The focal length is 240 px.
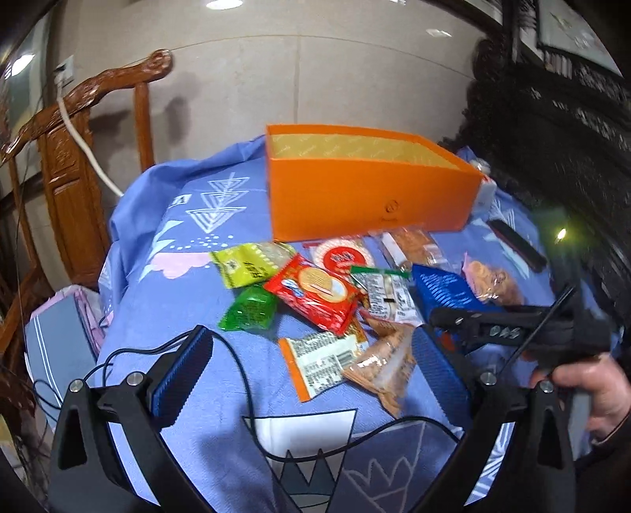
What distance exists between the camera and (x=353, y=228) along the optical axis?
325 mm

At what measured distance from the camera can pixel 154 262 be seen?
0.919 ft

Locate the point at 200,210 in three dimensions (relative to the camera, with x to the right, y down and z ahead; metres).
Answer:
(-0.191, -0.086, 0.380)

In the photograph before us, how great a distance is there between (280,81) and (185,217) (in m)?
0.375

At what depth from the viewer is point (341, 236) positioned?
0.330m

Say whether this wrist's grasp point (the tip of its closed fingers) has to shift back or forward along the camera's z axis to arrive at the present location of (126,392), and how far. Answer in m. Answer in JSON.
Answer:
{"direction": "back", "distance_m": 0.077}

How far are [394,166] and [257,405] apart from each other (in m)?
0.291

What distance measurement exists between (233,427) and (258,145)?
55.3 cm

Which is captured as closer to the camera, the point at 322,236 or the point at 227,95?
the point at 322,236

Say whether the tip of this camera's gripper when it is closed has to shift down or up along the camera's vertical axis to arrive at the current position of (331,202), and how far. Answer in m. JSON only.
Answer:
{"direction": "up", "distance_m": 0.105}

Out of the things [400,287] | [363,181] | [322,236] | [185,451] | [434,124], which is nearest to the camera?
[185,451]

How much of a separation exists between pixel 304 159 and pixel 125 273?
0.400m

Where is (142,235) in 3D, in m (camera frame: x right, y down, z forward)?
(-0.318, -0.046, 0.374)

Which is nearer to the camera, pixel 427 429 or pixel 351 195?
pixel 427 429

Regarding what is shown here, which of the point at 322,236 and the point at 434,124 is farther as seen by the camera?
the point at 434,124

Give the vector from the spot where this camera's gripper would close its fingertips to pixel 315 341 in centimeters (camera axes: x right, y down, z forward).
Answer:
(0.3, 3.5, 7.1)

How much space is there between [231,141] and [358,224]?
1.343 feet

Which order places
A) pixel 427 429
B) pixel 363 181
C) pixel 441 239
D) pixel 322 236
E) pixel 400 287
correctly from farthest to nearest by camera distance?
pixel 441 239 → pixel 322 236 → pixel 363 181 → pixel 400 287 → pixel 427 429

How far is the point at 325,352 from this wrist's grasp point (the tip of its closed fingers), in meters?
0.079

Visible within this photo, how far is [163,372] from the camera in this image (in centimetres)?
6.9

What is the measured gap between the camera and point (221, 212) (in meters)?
0.375

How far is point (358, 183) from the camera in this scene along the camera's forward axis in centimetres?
27.8

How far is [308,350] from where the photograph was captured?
197 mm

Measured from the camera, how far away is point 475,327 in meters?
0.143

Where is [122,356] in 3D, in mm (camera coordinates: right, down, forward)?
(-194, 99, 178)

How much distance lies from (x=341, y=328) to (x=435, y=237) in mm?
254

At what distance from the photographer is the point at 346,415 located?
166 millimetres
